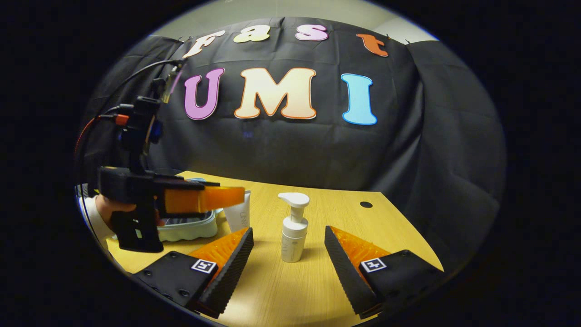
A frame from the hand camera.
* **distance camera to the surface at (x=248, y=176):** 70 cm
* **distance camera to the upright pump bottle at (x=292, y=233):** 22 cm
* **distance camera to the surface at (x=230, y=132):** 63 cm
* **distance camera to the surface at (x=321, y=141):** 60 cm
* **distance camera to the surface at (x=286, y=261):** 25 cm
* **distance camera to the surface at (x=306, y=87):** 57 cm
